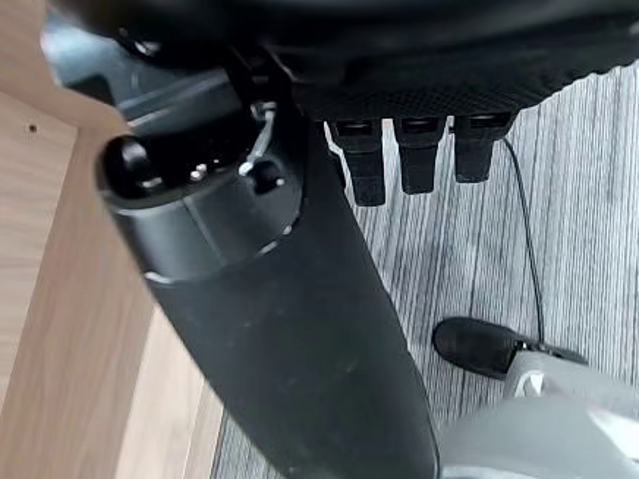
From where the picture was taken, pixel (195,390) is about 60 cm away.
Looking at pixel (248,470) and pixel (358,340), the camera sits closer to pixel (358,340).
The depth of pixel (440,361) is 59 cm.
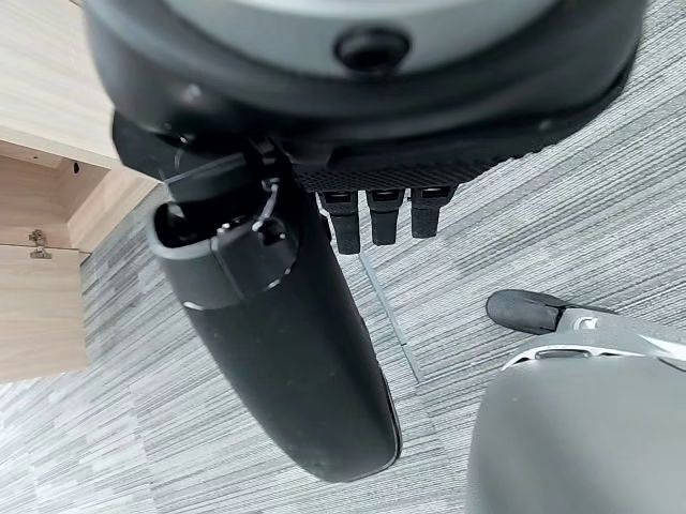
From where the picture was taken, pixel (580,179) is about 52 cm away.
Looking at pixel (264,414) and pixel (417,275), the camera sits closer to pixel (264,414).
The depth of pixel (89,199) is 106 cm.
